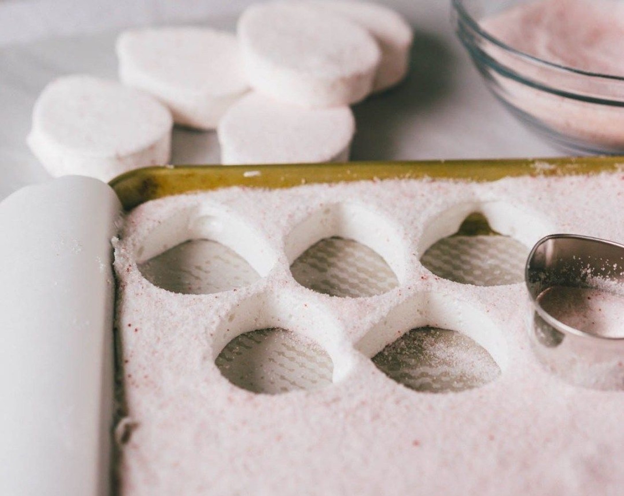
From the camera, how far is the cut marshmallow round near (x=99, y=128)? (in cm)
41.6 cm
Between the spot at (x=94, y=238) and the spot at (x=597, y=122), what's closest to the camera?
The spot at (x=94, y=238)
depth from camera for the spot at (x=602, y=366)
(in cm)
31.8 cm
